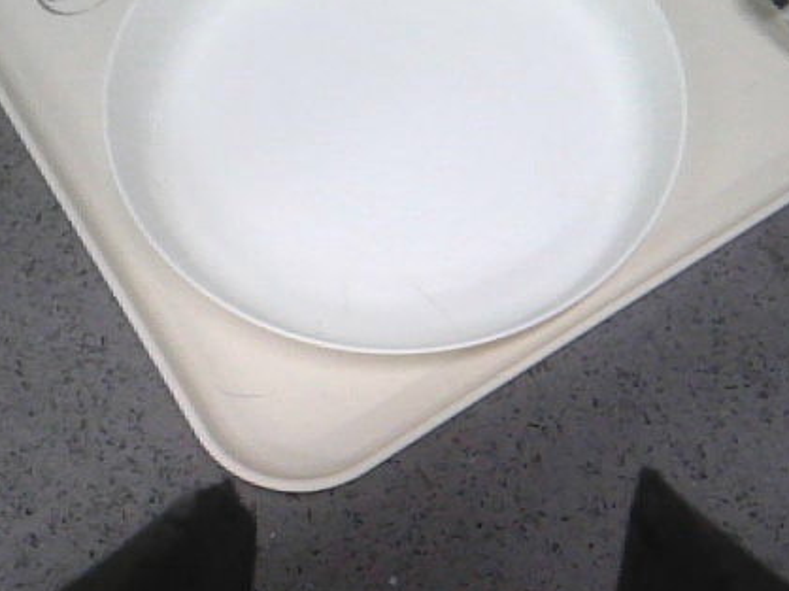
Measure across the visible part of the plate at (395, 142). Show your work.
Actual span ≈ 18.2 cm
Opposite edges: (106, 143), (682, 143)
Span in pixels = 682 − 106 = 576 px
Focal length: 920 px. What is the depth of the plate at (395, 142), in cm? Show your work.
Depth = focal length × actual span / span in pixels = 920 × 18.2 / 576 = 29.1 cm
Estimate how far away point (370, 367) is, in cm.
28.1
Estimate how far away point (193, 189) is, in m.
0.300
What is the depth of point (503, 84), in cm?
32.0
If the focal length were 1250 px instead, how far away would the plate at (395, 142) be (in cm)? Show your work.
Depth = focal length × actual span / span in pixels = 1250 × 18.2 / 576 = 39.5 cm
